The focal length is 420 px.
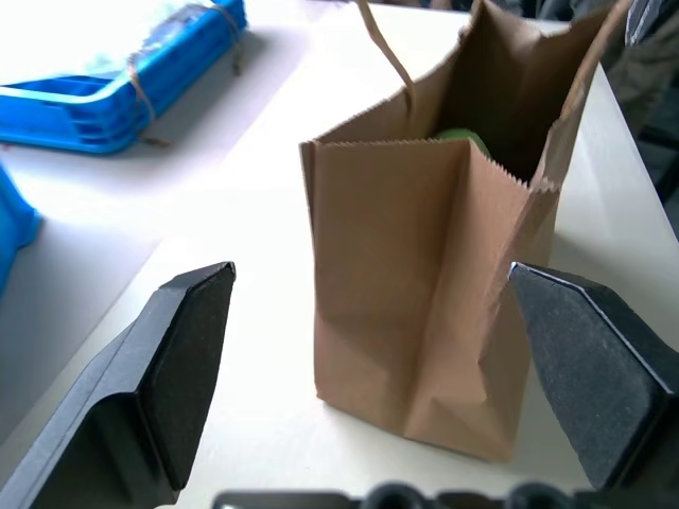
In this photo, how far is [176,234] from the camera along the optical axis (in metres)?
0.304

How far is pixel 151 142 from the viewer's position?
15.00 inches

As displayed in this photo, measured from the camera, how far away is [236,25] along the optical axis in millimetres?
524

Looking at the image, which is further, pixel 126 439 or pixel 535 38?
pixel 535 38

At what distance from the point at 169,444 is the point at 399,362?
13.3 centimetres

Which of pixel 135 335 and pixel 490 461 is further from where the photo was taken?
pixel 490 461

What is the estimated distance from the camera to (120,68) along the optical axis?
1.198 ft

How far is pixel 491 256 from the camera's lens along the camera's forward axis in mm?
134

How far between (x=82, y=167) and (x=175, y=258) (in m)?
0.143

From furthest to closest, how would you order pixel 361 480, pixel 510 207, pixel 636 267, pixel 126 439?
pixel 636 267 > pixel 361 480 > pixel 510 207 > pixel 126 439

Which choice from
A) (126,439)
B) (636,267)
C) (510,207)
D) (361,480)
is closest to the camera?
(126,439)

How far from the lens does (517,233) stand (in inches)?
4.78

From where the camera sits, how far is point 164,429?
0.065 metres

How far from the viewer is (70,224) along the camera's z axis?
0.304 meters

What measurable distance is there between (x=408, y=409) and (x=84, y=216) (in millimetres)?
270

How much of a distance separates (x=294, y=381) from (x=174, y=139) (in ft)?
0.891

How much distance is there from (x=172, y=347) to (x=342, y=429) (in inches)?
6.43

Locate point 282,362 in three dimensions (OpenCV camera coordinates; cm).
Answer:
(-3.1, 5.9, 23.6)

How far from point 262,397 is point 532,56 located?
22.5 cm

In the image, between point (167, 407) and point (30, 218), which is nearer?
point (167, 407)

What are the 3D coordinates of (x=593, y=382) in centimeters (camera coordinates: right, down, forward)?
(4.4, 2.2, 7.2)

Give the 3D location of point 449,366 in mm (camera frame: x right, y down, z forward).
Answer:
(45, 44, 170)

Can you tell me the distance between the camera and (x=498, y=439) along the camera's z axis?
182 millimetres
